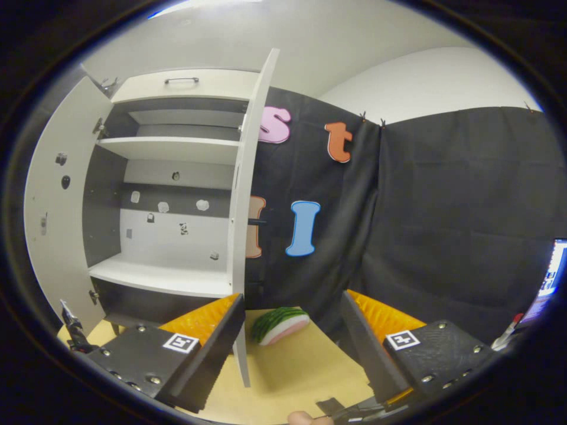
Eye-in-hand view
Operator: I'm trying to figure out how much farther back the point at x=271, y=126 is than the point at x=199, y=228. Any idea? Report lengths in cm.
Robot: 12.4
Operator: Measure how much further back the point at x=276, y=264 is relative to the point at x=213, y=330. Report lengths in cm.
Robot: 82.0
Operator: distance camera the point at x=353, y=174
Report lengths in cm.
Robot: 96.4
